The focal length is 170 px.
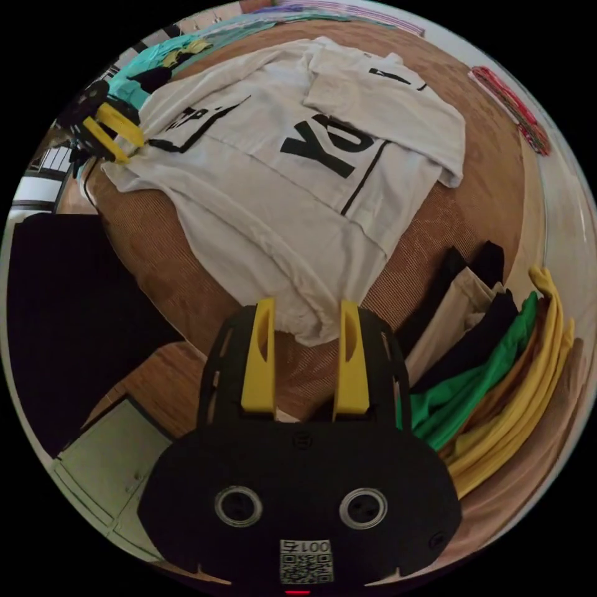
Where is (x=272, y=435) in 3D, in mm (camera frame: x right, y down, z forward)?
(-9, 41, 46)

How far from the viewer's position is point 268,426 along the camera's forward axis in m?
0.048

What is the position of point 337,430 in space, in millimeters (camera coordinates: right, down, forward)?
(12, 41, 47)

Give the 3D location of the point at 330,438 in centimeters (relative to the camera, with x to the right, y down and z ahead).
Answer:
(0.9, 4.2, 4.5)

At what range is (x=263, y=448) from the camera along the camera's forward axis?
4.2 cm

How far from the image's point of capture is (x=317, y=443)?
0.043m

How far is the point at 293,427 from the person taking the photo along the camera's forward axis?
48mm

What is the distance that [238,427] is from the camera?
0.047m

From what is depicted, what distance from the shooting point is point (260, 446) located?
0.042 m

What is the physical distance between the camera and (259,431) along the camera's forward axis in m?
0.046

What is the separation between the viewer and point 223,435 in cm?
4.4

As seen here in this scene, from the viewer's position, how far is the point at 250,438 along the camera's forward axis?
4.4cm
